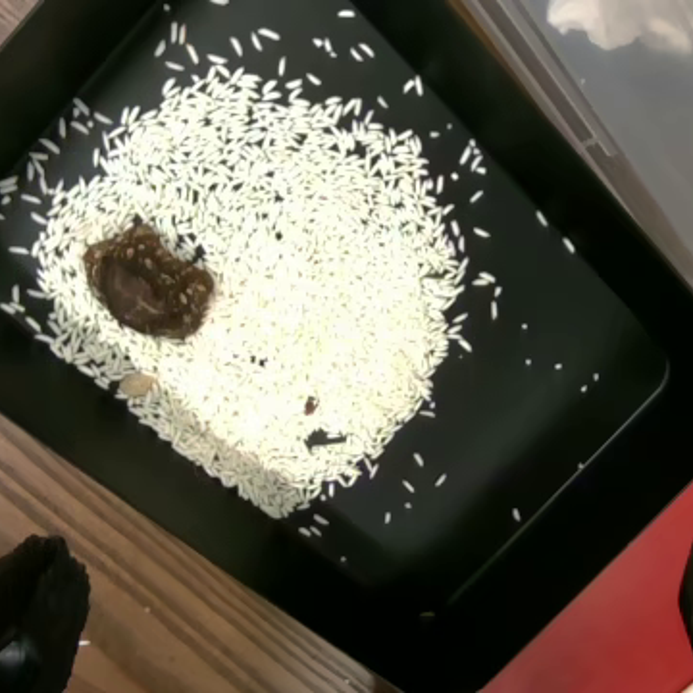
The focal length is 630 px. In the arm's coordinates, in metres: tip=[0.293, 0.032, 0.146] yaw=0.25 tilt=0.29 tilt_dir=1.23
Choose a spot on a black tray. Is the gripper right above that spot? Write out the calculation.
Black tray: pixel (453, 578)
Going straight down, the gripper lands at: (318, 350)
Offset right in the picture ≈ 0.061 m
Offset up in the picture ≈ -0.108 m
Picture right, in the arm's axes = (cos(yaw), sin(yaw)) = (cos(0.25), sin(0.25)) = (0.969, 0.247)
Picture up, in the arm's axes = (-sin(yaw), cos(yaw)) = (-0.247, 0.969)
Move = offset right × picture right + offset up × picture up = 0.061 × (0.969, 0.247) + (-0.108) × (-0.247, 0.969) = (0.086, -0.090) m
Goal = tip + move = (0.293, 0.032) + (0.086, -0.090) = (0.379, -0.058) m
Length of the move = √(0.086² + (-0.090)²) = 0.124 m
Lined up (within 0.02 m)? 0.124 ≥ 0.02, so no
